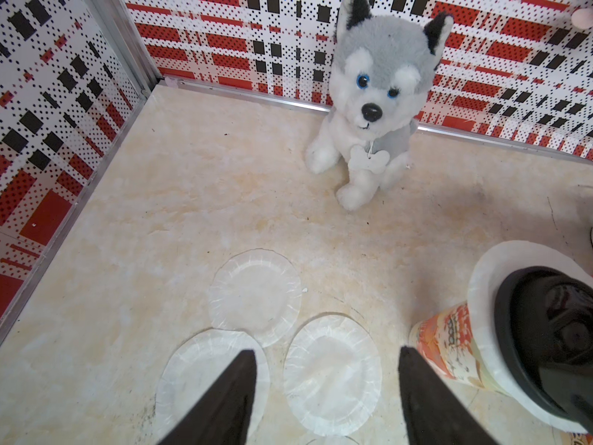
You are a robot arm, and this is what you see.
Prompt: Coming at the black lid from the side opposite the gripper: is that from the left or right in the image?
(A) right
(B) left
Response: A

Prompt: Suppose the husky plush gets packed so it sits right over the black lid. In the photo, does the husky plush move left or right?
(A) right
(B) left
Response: A

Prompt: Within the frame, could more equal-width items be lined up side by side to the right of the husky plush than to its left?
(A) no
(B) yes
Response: A

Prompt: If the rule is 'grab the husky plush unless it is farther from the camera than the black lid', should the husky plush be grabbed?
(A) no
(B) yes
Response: A

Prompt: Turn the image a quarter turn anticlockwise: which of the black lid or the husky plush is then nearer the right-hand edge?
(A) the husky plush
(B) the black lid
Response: B

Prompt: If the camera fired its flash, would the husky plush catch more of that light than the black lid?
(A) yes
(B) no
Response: B

